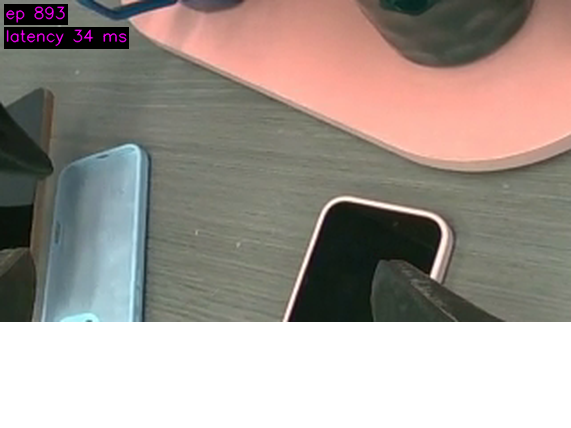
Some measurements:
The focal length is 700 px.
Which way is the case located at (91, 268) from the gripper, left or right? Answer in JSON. {"estimate": "left"}
